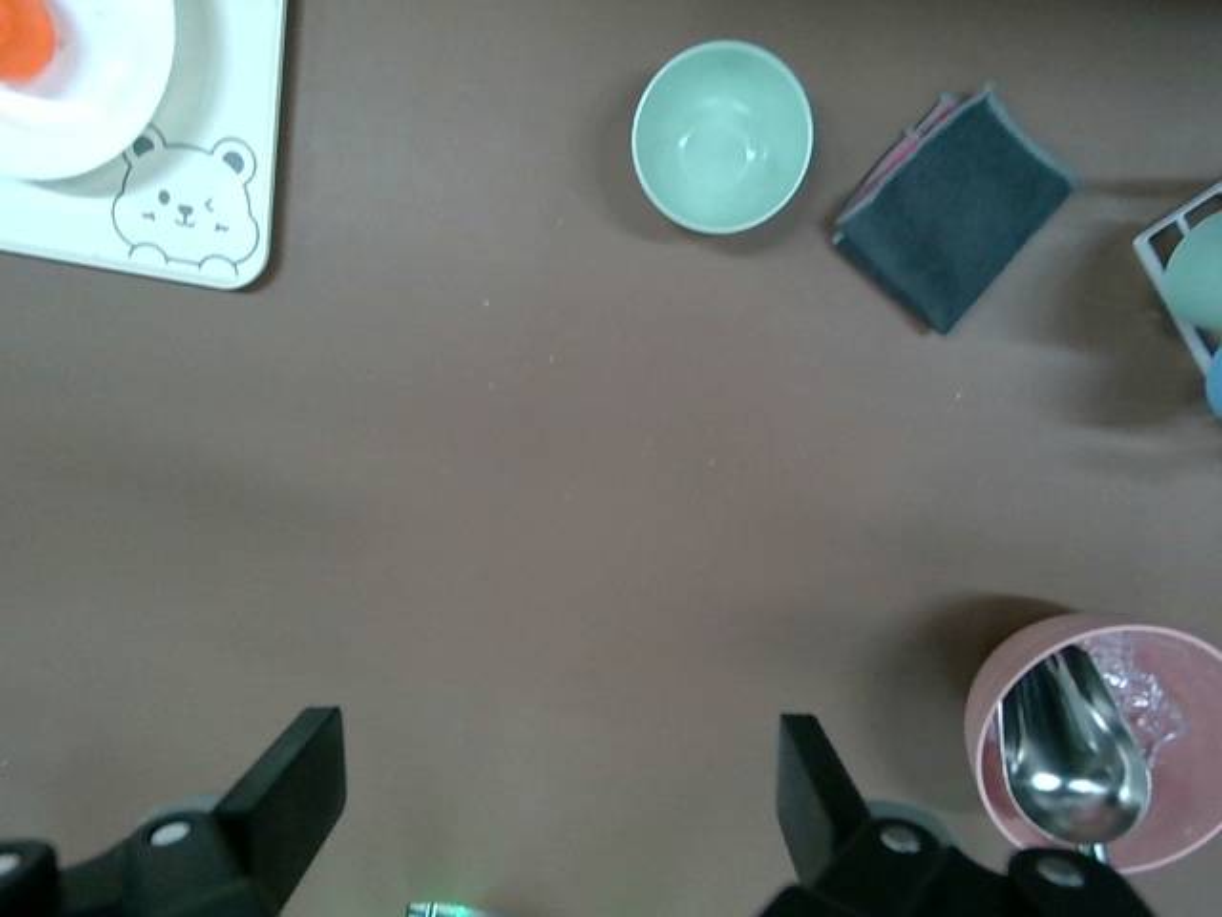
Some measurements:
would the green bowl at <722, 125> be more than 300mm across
nope

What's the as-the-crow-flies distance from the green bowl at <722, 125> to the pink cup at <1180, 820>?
625mm

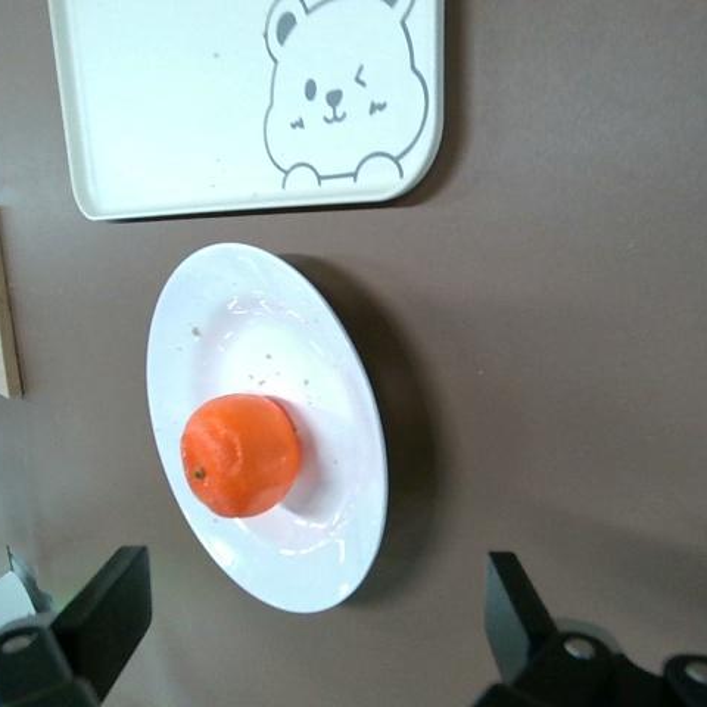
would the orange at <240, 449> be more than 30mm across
yep

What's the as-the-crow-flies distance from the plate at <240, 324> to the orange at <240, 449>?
89mm

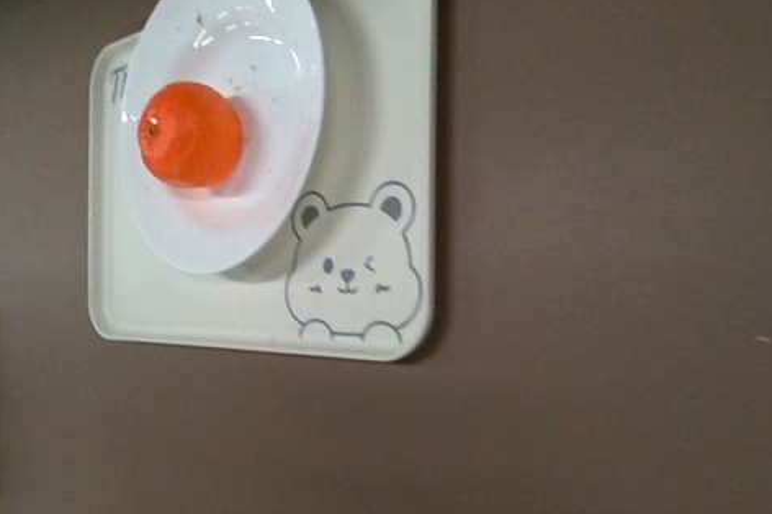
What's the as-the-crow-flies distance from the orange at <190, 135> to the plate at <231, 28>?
109mm

